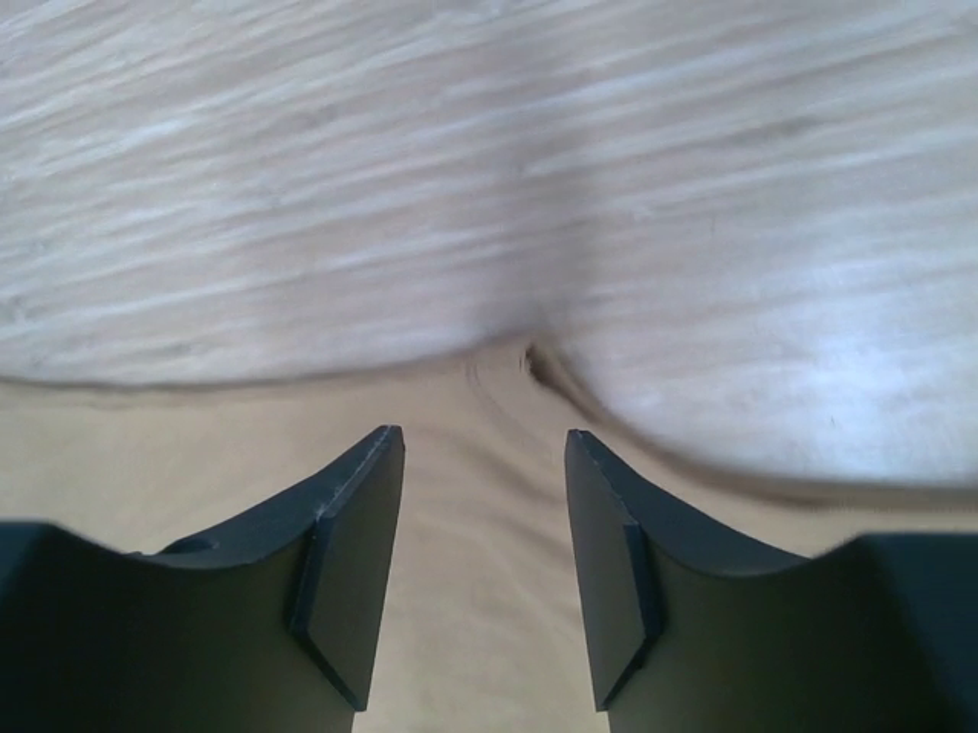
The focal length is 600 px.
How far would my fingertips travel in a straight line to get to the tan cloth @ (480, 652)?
14.5 cm.
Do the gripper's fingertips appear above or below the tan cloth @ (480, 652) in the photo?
Above.
